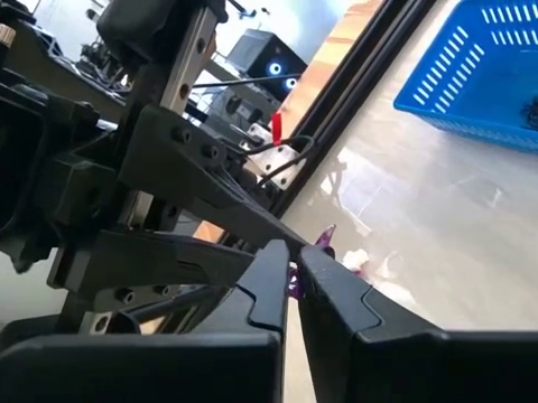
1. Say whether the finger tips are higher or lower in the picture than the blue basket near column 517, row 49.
lower
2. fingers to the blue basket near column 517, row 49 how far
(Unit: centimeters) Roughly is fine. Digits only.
33
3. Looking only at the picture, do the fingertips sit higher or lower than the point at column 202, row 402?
higher
